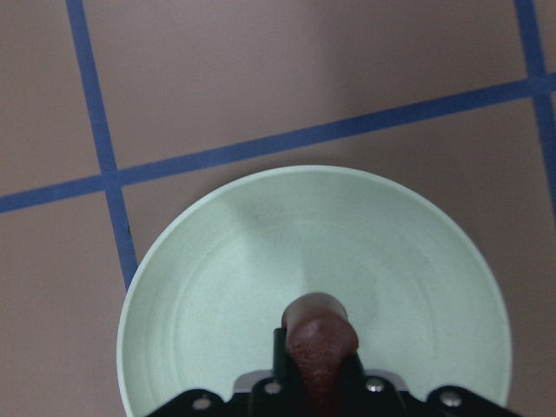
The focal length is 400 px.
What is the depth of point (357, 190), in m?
0.20
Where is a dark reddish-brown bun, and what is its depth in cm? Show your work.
Location: (319, 334)
Edges: (296, 365), (357, 338)
Size in pixels = √((357 − 296)² + (365 − 338)²) = 67 px
Physical size ≈ 2.1 cm
Distance from the camera = focal length × physical size / size in pixels = 400 × 2.1 / 67 = 12.5 cm
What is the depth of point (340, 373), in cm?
12.2
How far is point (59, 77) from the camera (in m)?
0.23
